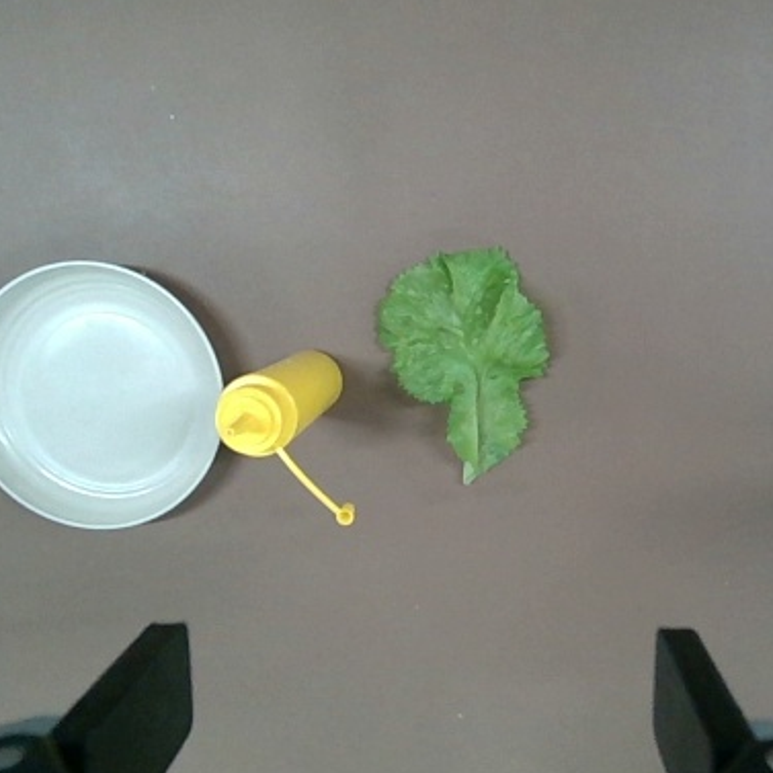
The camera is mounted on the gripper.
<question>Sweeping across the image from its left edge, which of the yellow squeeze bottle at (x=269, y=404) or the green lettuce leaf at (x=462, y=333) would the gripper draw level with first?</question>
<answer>the yellow squeeze bottle</answer>
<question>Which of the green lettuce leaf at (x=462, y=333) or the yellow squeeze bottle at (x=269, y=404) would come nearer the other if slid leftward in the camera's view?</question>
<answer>the green lettuce leaf</answer>
